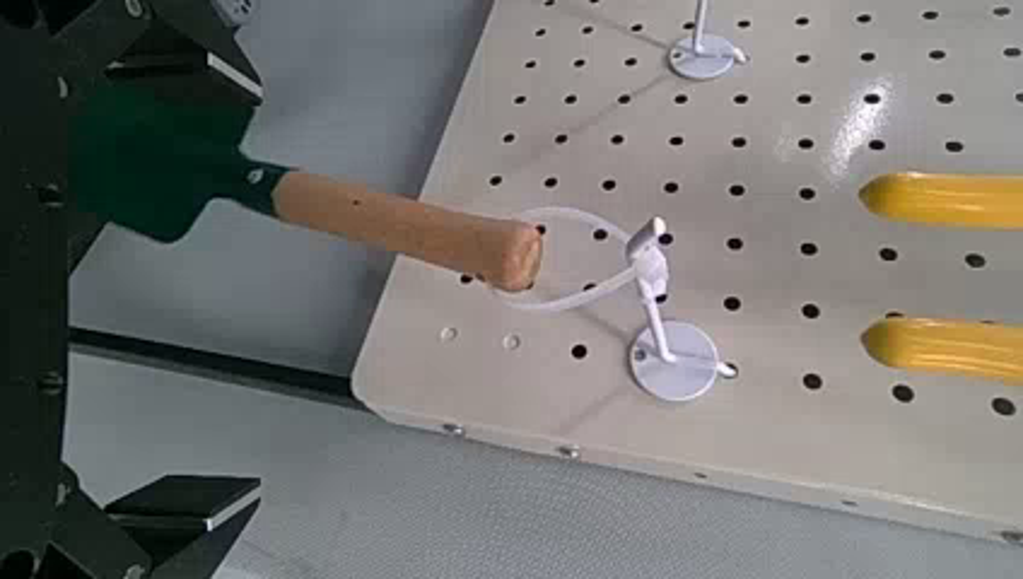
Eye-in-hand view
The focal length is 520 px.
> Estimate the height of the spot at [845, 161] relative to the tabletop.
2.6cm
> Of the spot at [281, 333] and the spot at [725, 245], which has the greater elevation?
the spot at [725, 245]
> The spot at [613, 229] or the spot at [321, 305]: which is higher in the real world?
the spot at [613, 229]
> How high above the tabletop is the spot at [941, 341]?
11.3cm
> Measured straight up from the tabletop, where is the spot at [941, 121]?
2.6cm
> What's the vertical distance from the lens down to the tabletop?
23.0cm
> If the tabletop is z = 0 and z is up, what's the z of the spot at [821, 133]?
2.7cm
